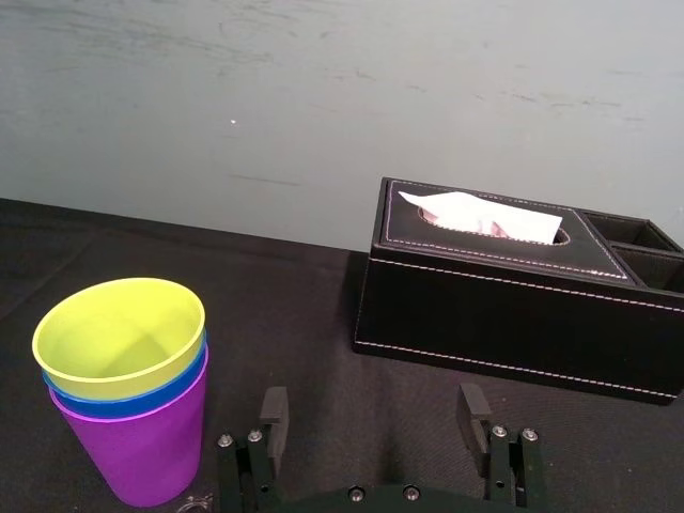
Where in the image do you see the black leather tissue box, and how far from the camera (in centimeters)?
<513, 290>, 27 cm
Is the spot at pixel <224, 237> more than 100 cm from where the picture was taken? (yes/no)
no
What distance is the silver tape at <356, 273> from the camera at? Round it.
silver tape not found
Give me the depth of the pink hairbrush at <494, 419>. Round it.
not in this picture
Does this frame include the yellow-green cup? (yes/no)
yes
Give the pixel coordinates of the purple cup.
<139, 432>
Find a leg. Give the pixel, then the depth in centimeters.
leg not visible
